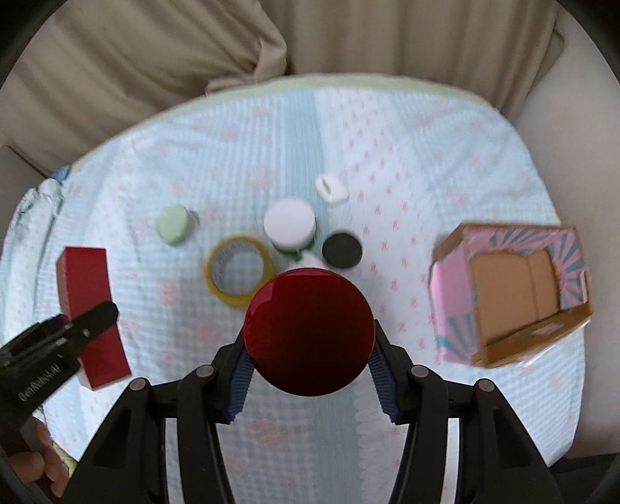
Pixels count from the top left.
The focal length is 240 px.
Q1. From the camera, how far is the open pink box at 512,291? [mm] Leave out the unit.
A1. 286

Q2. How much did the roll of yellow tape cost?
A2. The photo can't show that.

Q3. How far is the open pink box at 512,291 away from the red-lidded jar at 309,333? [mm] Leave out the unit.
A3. 389

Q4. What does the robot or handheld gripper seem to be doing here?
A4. It seems to be picking up or moving small items on a cloth-covered surface, perhaps to put them in a box.

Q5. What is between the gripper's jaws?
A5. The gripper appears to be holding an object with a round, dark red top.

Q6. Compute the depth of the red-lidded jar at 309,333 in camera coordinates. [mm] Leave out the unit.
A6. 84

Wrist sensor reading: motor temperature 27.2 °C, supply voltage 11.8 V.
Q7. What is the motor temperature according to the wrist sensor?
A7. 27.2 °C

